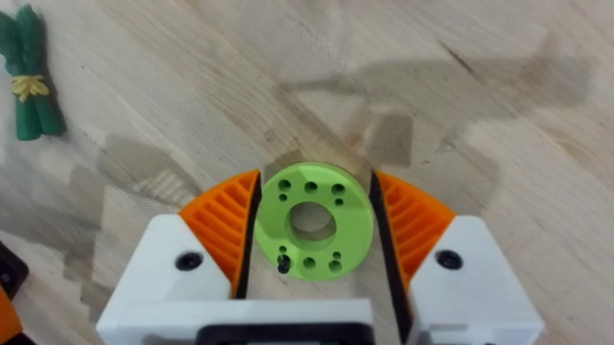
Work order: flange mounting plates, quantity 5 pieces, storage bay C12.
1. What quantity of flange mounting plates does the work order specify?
The work order specifies 5 pieces.
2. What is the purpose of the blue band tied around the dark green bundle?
The band around the dark green bundle is yellow, not blue, and it appears to hold the bundle together.
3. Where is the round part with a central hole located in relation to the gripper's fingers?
Between the two fingers
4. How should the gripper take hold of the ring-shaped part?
Grip it gently by opposite outer edges.
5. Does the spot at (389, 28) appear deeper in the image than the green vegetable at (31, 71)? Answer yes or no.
No.
